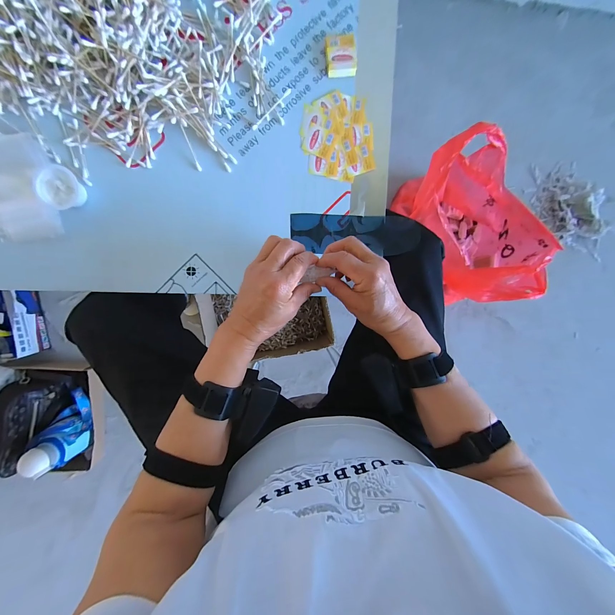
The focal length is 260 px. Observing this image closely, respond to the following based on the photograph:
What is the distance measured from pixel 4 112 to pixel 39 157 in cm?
6.0

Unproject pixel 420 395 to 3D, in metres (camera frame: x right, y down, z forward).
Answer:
(0.136, 0.106, 0.312)

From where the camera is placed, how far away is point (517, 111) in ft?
2.918

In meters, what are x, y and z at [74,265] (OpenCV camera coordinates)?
(-0.332, -0.060, 0.369)

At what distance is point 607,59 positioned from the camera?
0.813 metres

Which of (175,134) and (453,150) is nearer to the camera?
(175,134)

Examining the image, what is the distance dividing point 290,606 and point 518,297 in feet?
2.425

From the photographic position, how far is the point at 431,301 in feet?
1.249

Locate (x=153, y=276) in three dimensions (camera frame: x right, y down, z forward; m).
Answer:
(-0.228, -0.046, 0.384)

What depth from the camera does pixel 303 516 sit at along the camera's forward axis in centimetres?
18.2

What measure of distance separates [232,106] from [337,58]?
0.160 m

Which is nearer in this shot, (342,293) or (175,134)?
(342,293)

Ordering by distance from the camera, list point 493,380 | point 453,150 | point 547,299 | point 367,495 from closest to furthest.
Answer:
point 367,495, point 453,150, point 547,299, point 493,380

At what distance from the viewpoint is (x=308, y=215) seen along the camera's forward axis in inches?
15.56

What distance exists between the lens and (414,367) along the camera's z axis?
30.1 centimetres

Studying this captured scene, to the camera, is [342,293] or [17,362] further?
[17,362]

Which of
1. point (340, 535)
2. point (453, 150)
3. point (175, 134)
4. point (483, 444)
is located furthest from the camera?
point (453, 150)

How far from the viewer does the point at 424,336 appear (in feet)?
1.003

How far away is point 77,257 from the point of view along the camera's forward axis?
1.211ft

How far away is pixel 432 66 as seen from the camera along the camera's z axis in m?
0.854

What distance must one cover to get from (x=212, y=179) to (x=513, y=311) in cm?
101.7

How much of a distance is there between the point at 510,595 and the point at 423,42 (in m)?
1.238

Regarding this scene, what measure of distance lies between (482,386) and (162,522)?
1130 mm
